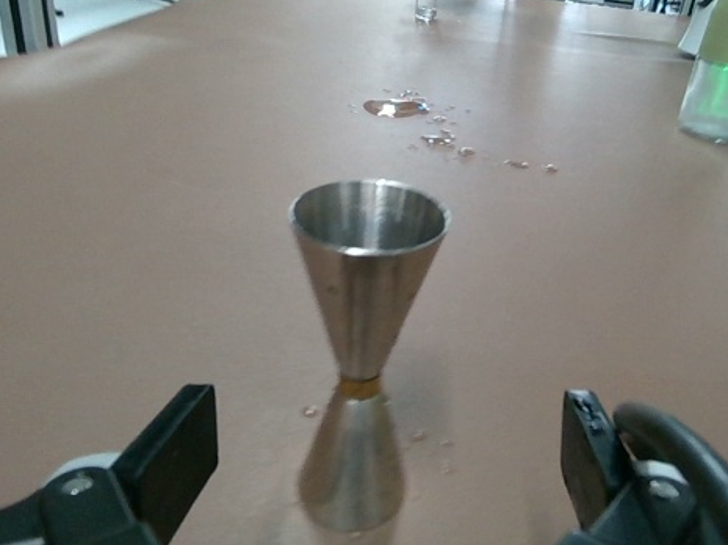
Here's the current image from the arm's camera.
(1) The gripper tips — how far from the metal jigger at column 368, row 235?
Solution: approximately 6.1 cm
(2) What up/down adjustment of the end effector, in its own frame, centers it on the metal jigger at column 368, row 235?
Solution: 4.4 cm up
